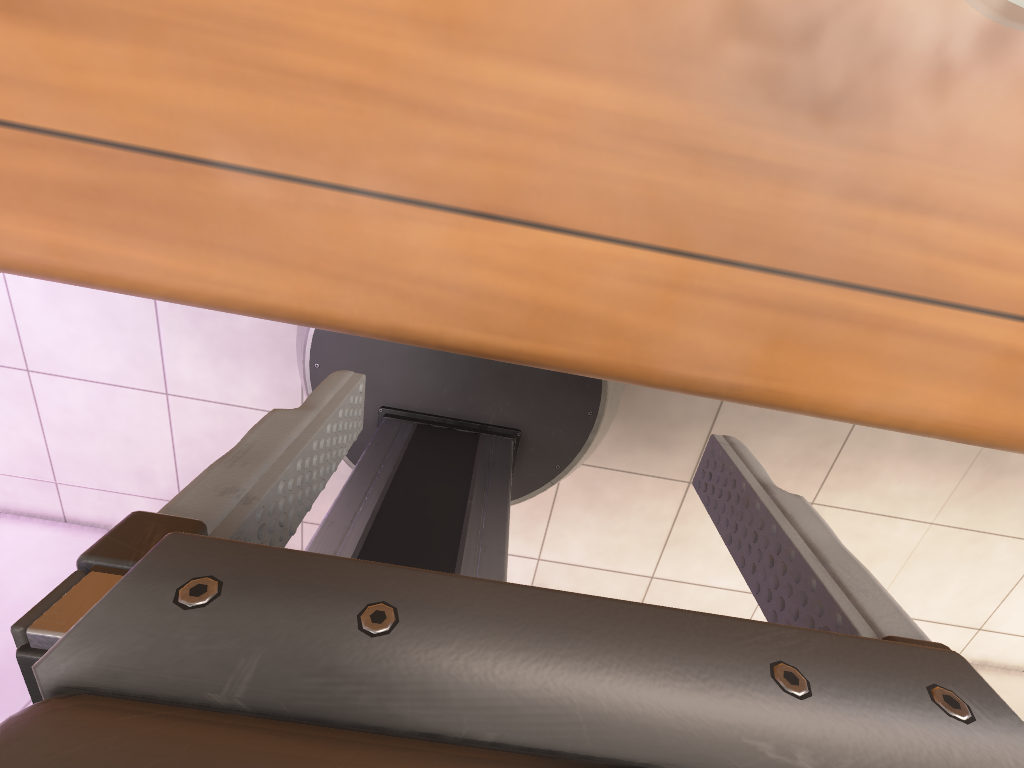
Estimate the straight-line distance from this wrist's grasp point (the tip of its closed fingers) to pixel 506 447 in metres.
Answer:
0.575

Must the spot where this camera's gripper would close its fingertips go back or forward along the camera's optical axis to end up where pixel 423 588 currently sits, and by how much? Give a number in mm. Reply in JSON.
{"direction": "back", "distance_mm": 92}

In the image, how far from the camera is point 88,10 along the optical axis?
127 mm

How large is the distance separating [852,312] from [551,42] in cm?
12.5

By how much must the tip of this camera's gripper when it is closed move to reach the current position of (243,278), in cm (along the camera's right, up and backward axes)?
(-9.6, 5.0, -0.3)

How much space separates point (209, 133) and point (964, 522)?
157.4cm

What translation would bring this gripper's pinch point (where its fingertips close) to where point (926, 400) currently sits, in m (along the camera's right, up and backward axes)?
(0.138, 0.009, -0.013)

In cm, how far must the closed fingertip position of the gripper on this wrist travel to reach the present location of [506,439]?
59.6

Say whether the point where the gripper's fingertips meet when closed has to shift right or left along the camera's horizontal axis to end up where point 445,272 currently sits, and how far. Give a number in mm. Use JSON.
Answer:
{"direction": "left", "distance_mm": 29}

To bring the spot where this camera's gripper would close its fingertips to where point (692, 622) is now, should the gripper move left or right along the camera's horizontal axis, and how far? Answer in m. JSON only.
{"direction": "right", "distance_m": 0.016}

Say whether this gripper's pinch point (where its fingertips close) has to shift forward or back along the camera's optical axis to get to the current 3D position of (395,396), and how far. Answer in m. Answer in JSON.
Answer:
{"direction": "forward", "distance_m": 0.590}

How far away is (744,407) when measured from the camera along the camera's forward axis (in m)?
1.012

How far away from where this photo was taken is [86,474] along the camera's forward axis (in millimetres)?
1128

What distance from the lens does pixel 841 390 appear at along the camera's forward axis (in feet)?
0.539

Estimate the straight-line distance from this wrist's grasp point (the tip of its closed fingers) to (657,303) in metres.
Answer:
0.058

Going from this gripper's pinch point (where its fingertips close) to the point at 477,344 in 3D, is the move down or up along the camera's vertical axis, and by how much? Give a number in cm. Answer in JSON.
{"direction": "up", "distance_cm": 2.9}

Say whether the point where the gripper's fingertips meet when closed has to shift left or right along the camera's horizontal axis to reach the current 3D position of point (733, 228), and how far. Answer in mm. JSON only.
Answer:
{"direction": "right", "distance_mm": 61}

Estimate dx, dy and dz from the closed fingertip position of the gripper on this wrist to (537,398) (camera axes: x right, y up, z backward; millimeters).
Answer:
(32, -8, -584)

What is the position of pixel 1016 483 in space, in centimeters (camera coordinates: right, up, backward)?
(115.2, -22.7, -106.8)

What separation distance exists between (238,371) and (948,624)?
1890 mm
